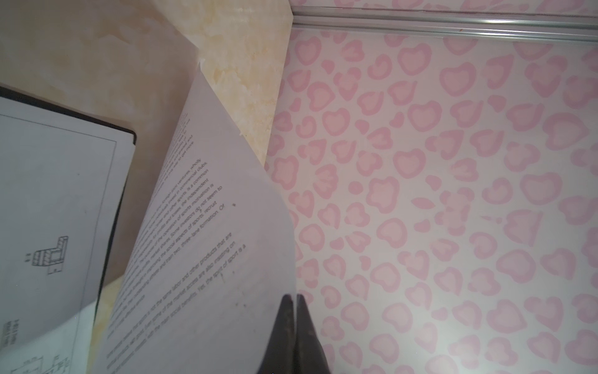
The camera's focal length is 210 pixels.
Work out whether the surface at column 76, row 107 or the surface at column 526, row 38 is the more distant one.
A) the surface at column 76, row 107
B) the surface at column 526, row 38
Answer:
B)
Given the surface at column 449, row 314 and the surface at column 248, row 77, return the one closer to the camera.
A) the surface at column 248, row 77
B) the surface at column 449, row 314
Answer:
A)
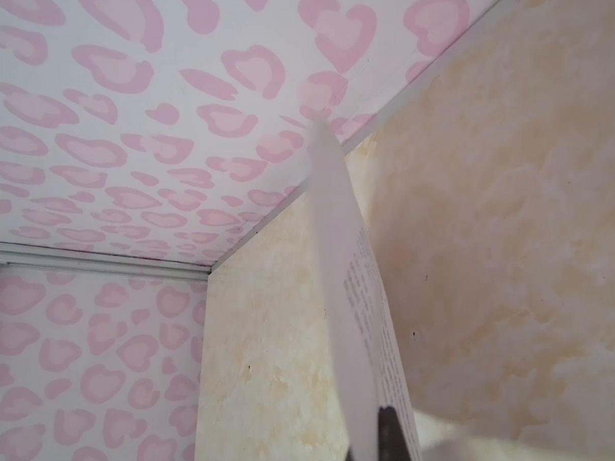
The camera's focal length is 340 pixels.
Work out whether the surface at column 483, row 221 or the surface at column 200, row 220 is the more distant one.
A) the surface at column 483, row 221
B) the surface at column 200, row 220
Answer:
B)
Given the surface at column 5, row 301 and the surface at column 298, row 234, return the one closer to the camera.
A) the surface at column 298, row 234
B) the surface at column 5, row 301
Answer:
A)
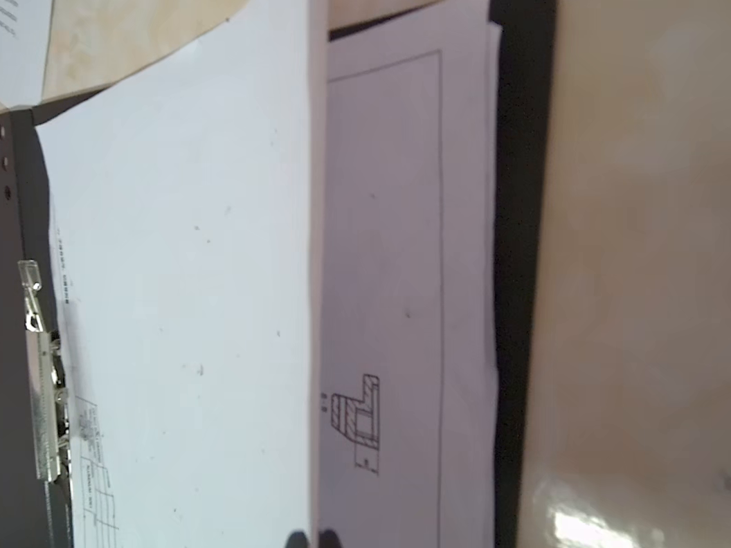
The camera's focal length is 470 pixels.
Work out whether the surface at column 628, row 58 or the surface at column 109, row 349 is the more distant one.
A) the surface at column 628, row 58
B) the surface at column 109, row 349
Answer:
B)
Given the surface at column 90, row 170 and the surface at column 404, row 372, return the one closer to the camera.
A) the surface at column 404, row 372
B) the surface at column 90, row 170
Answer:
A)
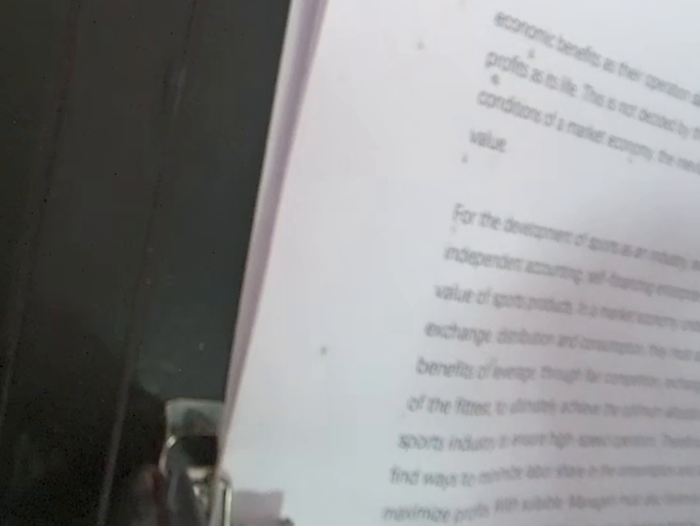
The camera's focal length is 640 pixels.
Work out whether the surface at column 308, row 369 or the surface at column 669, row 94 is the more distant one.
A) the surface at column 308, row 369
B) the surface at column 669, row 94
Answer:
B)
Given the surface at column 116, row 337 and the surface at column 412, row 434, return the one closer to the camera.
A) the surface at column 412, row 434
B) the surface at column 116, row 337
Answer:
B)
